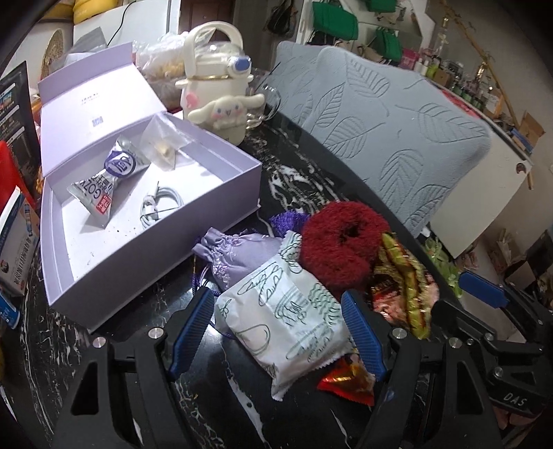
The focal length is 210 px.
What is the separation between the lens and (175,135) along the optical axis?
24.6 centimetres

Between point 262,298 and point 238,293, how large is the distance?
0.016m

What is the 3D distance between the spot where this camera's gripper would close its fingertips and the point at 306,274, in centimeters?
2.3

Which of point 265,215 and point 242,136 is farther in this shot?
point 242,136

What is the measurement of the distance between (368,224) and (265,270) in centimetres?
10.3

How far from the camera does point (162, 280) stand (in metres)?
0.166

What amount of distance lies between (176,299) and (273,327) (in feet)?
0.307

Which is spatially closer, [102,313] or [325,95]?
[102,313]

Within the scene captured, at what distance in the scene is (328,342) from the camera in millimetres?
111

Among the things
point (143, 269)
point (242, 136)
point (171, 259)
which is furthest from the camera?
point (242, 136)

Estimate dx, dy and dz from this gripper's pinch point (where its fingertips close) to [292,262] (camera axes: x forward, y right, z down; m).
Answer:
(0.010, 0.012, -0.016)

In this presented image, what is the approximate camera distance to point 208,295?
106 millimetres

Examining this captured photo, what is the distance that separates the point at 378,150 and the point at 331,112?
14.9 centimetres

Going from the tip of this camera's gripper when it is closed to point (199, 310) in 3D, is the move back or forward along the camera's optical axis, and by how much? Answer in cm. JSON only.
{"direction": "back", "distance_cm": 3.7}

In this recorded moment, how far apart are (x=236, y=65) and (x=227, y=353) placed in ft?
0.965

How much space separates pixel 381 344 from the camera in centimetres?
6.6

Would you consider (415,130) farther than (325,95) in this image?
No

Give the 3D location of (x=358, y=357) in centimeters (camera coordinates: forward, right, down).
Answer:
(11.8, 5.7, 8.4)

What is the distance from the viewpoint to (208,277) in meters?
0.174

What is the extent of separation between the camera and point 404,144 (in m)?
0.330

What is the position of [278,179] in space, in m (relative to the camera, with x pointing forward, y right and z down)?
(0.272, 0.004, -0.071)

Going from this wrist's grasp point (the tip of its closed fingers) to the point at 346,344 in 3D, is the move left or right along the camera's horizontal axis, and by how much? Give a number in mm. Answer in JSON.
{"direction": "right", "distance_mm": 48}

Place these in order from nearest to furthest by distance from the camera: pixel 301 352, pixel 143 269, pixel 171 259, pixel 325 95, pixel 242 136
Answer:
pixel 301 352
pixel 143 269
pixel 171 259
pixel 242 136
pixel 325 95

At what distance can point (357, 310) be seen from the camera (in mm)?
91

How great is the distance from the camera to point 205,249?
0.530ft

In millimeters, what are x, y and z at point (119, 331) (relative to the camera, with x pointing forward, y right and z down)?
(128, -131, 82)

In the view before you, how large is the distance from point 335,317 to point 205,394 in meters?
0.109
